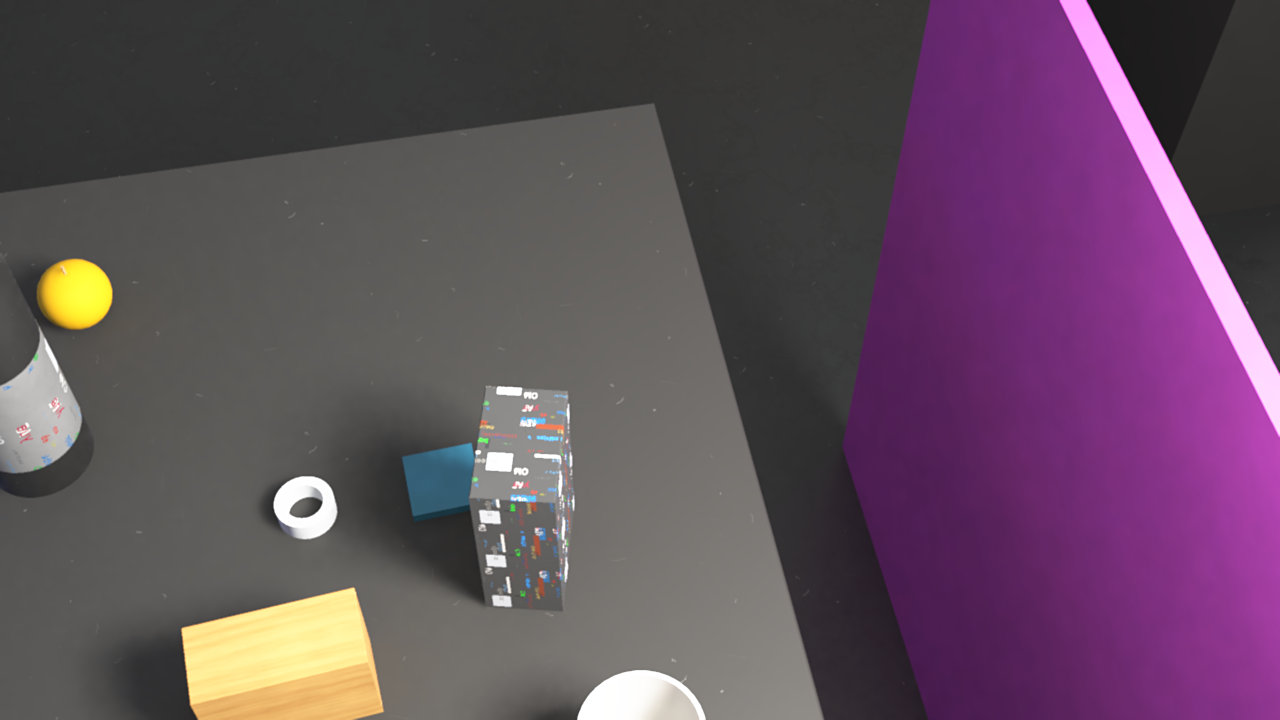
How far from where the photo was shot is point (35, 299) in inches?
57.73

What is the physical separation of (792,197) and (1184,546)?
1.383m

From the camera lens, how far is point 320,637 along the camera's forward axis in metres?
1.174

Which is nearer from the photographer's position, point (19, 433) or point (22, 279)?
point (19, 433)

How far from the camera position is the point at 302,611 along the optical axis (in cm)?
118.6

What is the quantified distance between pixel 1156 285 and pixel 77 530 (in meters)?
0.877

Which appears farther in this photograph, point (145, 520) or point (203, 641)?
point (145, 520)

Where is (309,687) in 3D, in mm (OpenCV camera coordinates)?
(-240, 238, 1171)

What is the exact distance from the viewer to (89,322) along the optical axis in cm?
142.4

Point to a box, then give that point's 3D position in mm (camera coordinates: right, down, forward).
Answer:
[523, 497], at (-83, 98, 1149)

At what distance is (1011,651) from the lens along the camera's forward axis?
1653 mm

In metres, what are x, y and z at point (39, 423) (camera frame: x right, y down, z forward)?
(-0.476, 0.050, 1.278)

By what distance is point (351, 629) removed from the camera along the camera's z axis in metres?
1.178

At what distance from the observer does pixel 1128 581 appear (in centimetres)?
132.3

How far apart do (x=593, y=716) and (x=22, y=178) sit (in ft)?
5.778

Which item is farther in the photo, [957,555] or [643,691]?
[957,555]

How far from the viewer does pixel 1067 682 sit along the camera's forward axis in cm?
150.3

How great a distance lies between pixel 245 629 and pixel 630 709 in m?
0.287
